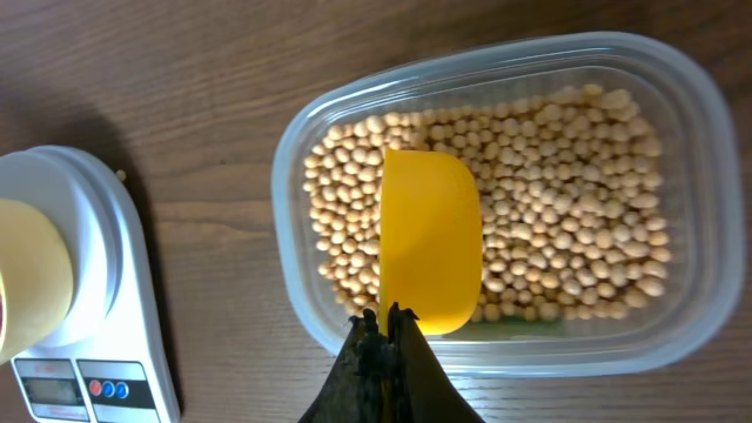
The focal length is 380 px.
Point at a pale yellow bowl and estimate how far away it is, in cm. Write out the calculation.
Pixel: (35, 259)
Edge pixels: (37, 209), (37, 341)
Apparent size = 341 − 209 = 132 px
Actual size ≈ 8.4 cm
Depth = focal length × actual size ÷ apparent size = 380 × 8.4 ÷ 132 = 24.2 cm
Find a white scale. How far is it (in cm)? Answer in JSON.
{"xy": [92, 371], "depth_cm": 28.5}
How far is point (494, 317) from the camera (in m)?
0.158
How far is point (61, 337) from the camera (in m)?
0.268
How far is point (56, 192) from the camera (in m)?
0.253
